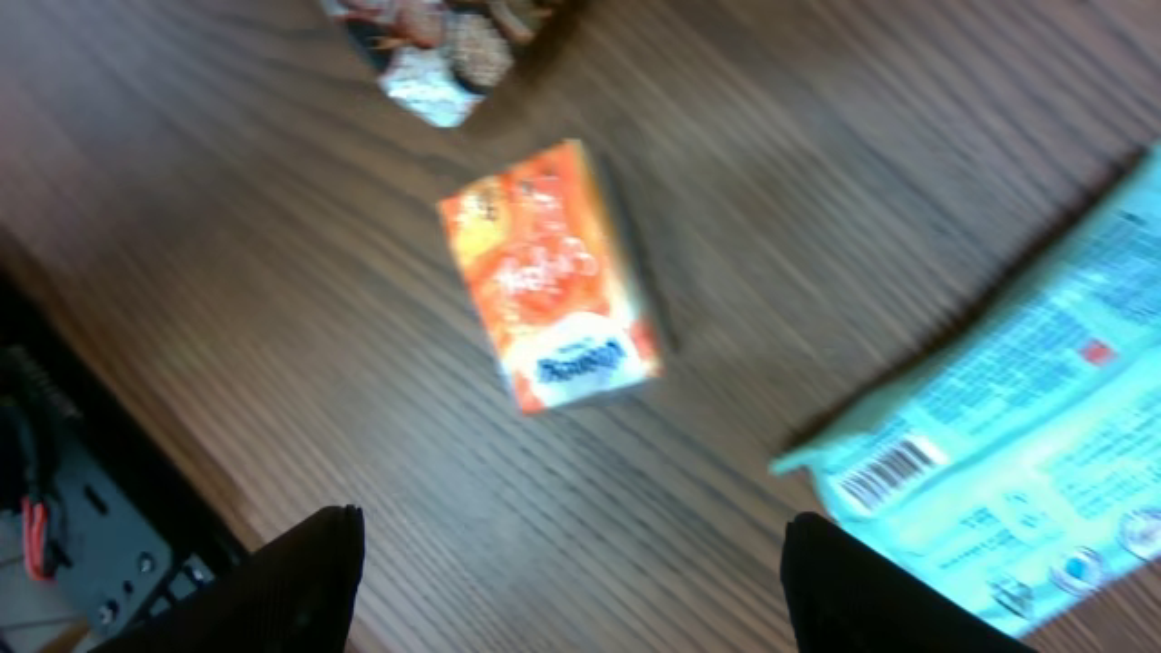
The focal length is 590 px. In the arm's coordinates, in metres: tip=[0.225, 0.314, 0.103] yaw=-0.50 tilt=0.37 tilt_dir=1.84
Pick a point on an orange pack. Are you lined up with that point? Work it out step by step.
Orange pack: pixel (537, 253)
Spot straight below the gripper: (663, 376)
Offset right in the picture ≈ -0.036 m
Offset up in the picture ≈ 0.042 m
Picture right, in the arm's axes = (cos(yaw), sin(yaw)) = (cos(-0.50), sin(-0.50)) = (0.878, -0.479)
Picture up, in the arm's axes = (-sin(yaw), cos(yaw)) = (0.479, 0.878)
Move = offset right · picture right + offset up · picture up = -0.036 · (0.878, -0.479) + 0.042 · (0.479, 0.878) = (-0.011, 0.054) m
Target = tip + move = (0.225, 0.314) + (-0.011, 0.054) = (0.214, 0.368) m
Distance to move = √((-0.011)² + 0.054²) = 0.055 m
Lined up (within 0.02 m)? 0.055 ≥ 0.02, so no
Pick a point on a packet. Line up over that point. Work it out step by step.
Packet: pixel (985, 468)
Spot straight below the gripper: (663, 376)
Offset right in the picture ≈ 0.090 m
Offset up in the picture ≈ -0.014 m
Picture right, in the arm's axes = (cos(yaw), sin(yaw)) = (cos(-0.50), sin(-0.50)) = (0.878, -0.479)
Picture up, in the arm's axes = (-sin(yaw), cos(yaw)) = (0.479, 0.878)
Move = offset right · picture right + offset up · picture up = 0.090 · (0.878, -0.479) + (-0.014) · (0.479, 0.878) = (0.072, -0.055) m
Target = tip + move = (0.225, 0.314) + (0.072, -0.055) = (0.297, 0.259) m
Distance to move = √(0.072² + (-0.055)²) = 0.091 m
Lined up before moving (within 0.02 m)? 0.091 ≥ 0.02, so no
